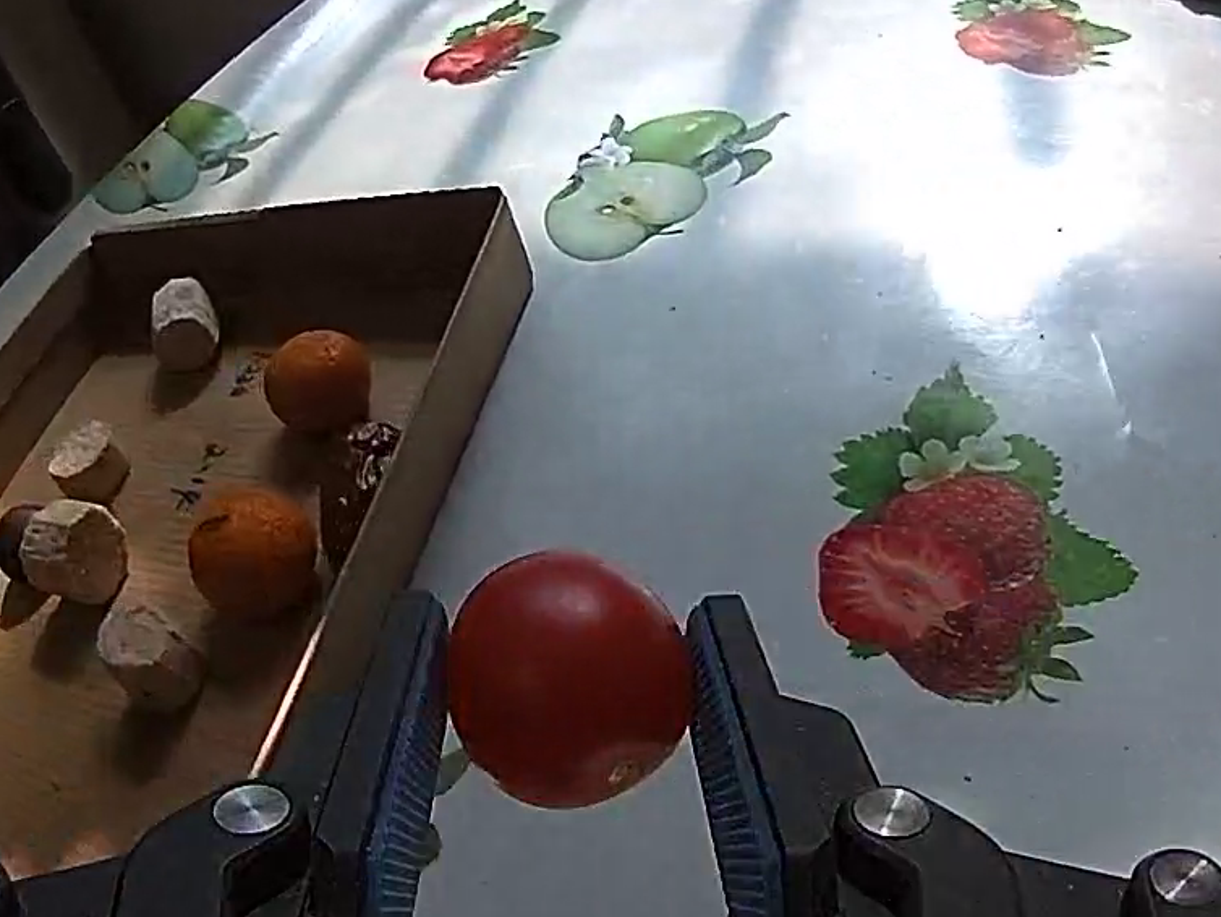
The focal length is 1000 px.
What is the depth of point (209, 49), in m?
1.891
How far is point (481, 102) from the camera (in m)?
0.448
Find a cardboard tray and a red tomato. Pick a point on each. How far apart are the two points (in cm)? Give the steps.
Cardboard tray: at (8, 744), depth: about 25.0 cm
Red tomato: at (567, 671), depth: about 10.6 cm
Difference across the image: about 18.4 cm
Depth difference = 25.0 - 10.6 = 14.4 cm
Distance = sqrt(difference across the image^2 + depth difference^2) = sqrt(18.4^2 + 14.4^2) = 23.4 cm
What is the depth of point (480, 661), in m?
0.109
